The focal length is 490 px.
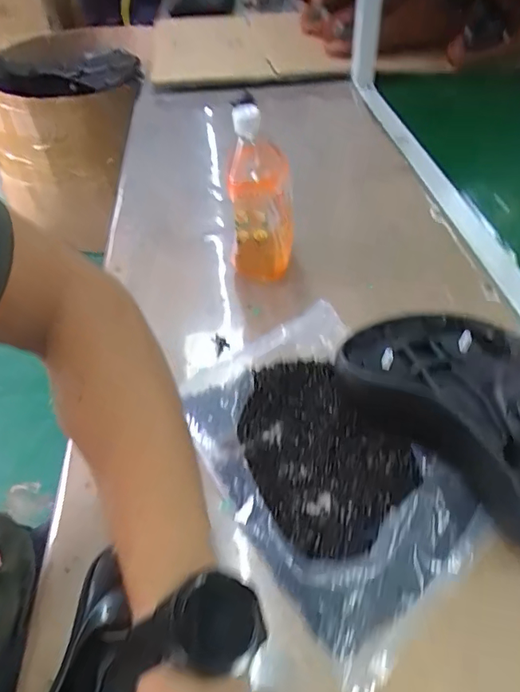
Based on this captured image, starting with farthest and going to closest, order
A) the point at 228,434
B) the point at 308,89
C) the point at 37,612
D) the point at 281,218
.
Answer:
the point at 308,89, the point at 281,218, the point at 228,434, the point at 37,612

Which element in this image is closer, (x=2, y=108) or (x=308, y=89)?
(x=308, y=89)

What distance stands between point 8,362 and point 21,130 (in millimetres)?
705

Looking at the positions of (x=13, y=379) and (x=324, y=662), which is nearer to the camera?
(x=324, y=662)

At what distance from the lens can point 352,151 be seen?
40.70 inches

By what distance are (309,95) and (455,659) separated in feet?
3.438

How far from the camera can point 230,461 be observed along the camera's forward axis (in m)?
0.453

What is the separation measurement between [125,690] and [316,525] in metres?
0.184

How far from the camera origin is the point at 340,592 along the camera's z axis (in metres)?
0.355

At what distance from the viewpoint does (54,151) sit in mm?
1469

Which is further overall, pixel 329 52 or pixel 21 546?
pixel 329 52

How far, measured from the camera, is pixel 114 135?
1466 millimetres

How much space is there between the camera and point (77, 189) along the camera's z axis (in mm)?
1501

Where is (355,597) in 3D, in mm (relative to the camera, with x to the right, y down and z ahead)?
(68, 180, 352)

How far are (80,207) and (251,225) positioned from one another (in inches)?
44.73

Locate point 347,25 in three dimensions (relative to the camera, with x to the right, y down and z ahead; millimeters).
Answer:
(178, -653, 1016)

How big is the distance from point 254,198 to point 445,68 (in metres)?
0.829

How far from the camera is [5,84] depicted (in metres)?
1.428

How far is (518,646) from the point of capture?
347mm

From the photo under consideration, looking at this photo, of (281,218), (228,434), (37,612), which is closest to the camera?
(37,612)

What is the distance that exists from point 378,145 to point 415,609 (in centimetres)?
83.2

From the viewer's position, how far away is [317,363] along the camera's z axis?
0.537 m

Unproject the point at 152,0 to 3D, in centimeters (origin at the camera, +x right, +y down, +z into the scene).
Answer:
(-37.9, -122.2, 176.4)
